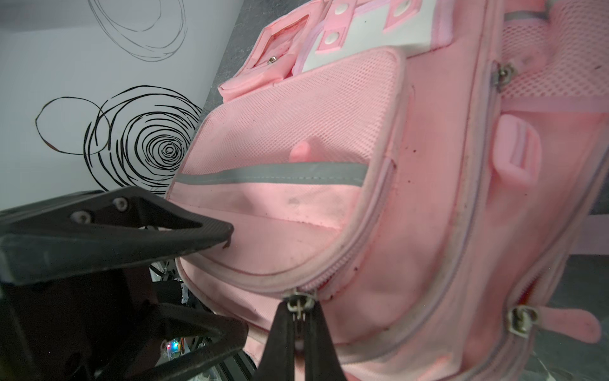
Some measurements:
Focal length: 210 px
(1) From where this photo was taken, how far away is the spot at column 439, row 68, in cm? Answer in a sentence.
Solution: The spot at column 439, row 68 has a depth from the camera of 10.7 centimetres.
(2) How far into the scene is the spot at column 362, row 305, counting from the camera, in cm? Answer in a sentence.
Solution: Looking through the camera, the spot at column 362, row 305 is about 8.9 centimetres away.
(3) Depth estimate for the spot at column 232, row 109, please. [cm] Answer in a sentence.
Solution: From the lens, the spot at column 232, row 109 is about 19.1 centimetres away.
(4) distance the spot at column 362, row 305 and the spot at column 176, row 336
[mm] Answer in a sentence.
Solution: From the spot at column 362, row 305 to the spot at column 176, row 336 it is 123 millimetres.
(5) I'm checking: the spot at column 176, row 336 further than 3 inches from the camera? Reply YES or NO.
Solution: YES
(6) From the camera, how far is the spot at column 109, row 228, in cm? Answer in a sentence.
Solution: The spot at column 109, row 228 has a depth from the camera of 9.1 centimetres.
